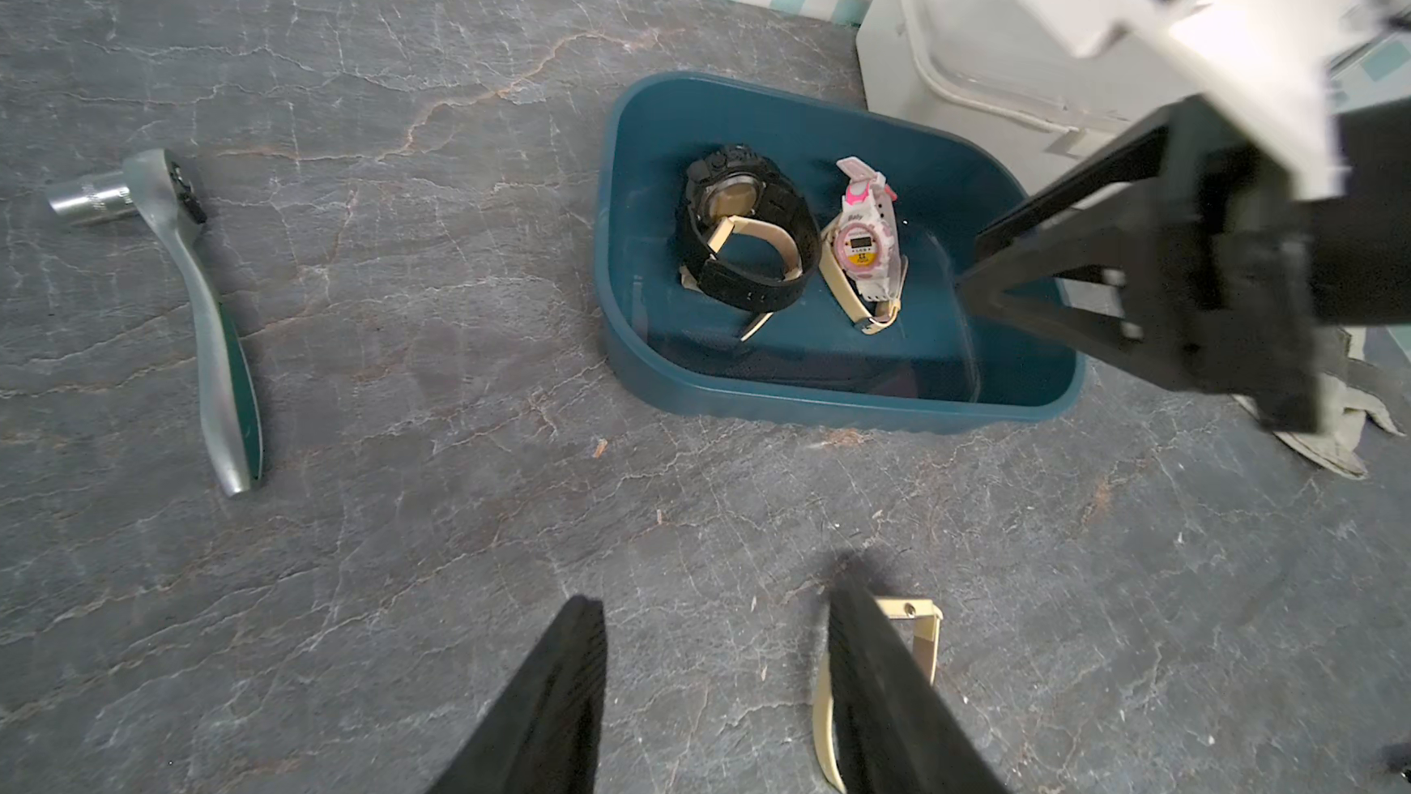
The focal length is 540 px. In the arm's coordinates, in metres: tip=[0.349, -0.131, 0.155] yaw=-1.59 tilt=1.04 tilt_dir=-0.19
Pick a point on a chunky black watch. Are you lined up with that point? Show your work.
Chunky black watch: at (737, 184)
Going straight down, the gripper lands at: (609, 649)
Error right in the image ≈ 0.043 m
Error up in the image ≈ 0.198 m
Image right, in the arm's axes = (cos(yaw), sin(yaw)) = (cos(-1.59), sin(-1.59)) = (-0.019, -1.000)
Image up, in the arm's axes = (-sin(yaw), cos(yaw)) = (1.000, -0.019)
Move = error right * image right + error up * image up = 0.043 * (-0.019, -1.000) + 0.198 * (1.000, -0.019) = (0.197, -0.047) m
Goal = tip + move = (0.349, -0.131) + (0.197, -0.047) = (0.546, -0.178) m
Length of the move = sqrt(0.197^2 + (-0.047)^2) = 0.203 m
Lined up (within 0.02 m)? 0.203 >= 0.02, so no
